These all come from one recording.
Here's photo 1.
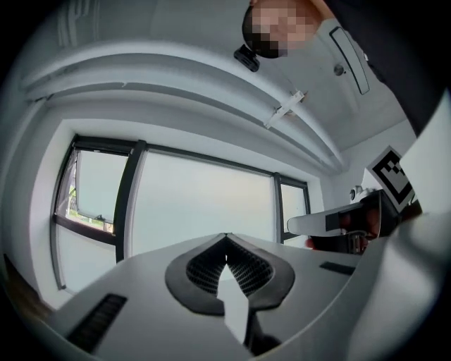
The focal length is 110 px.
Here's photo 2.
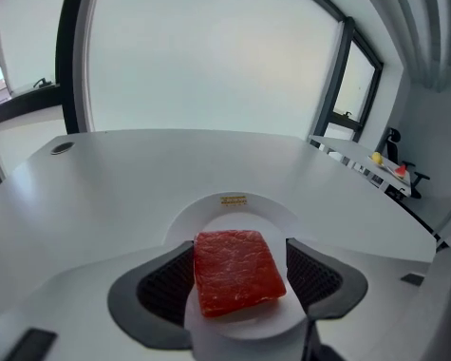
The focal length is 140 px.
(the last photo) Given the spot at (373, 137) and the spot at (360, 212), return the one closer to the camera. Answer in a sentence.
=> I'd say the spot at (360, 212).
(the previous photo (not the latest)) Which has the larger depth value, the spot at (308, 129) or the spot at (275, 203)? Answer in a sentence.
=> The spot at (275, 203) sits farther back.
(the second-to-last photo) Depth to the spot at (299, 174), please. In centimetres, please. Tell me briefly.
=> Roughly 141.1 cm from the viewpoint.
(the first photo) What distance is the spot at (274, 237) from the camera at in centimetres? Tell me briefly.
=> About 122.0 cm from the camera.
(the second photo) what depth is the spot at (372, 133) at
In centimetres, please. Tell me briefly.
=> Depth: 108.3 cm.
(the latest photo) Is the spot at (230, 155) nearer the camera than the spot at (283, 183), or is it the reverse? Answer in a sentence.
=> The spot at (283, 183) is closer.
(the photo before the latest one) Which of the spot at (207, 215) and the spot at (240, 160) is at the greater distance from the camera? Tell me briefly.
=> Probably the spot at (240, 160).
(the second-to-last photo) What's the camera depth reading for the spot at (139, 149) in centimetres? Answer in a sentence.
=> It's 77.6 cm away.
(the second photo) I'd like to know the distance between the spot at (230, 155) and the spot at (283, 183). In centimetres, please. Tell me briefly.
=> 13.6 cm or so.
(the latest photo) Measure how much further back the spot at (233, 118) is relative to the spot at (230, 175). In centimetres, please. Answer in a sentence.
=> That's about 56.6 cm.
